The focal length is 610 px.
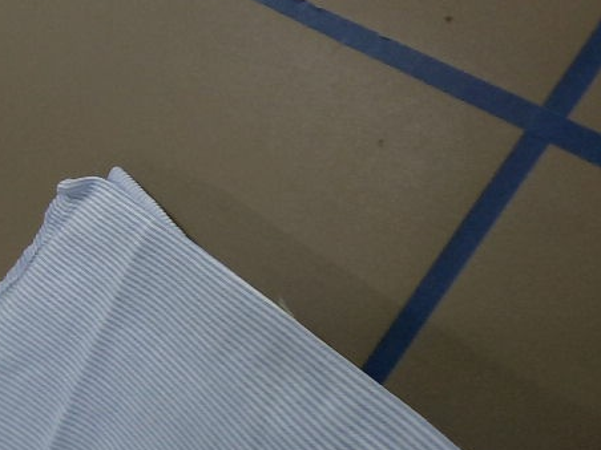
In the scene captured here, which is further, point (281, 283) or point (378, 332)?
point (281, 283)

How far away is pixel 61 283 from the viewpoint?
0.31 metres

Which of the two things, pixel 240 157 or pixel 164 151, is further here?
pixel 164 151

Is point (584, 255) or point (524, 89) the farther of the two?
point (524, 89)

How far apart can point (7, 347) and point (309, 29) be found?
219 mm

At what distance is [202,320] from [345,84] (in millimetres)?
116

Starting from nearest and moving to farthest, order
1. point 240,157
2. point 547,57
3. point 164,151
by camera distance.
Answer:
point 547,57, point 240,157, point 164,151

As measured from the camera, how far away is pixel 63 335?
299mm

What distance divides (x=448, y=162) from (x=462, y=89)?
0.03 m

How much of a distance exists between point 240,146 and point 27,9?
0.663 ft

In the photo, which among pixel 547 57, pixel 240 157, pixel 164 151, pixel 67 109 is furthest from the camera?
pixel 67 109

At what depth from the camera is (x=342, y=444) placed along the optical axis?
21.1 centimetres

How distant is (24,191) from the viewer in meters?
0.35

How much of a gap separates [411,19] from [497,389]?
0.491 feet

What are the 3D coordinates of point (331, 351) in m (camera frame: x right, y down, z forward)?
(0.012, 0.047, 0.225)

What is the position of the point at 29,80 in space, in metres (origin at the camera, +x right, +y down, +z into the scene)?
(-0.160, -0.085, 0.368)

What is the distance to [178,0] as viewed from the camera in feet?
1.06

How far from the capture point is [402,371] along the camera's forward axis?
8.62 inches

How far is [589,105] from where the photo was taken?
0.21m

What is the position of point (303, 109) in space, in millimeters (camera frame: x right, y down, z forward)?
(1, -50, 268)

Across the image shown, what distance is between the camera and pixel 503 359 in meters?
0.20

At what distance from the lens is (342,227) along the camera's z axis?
0.804ft

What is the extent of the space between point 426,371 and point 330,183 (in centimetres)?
8.5
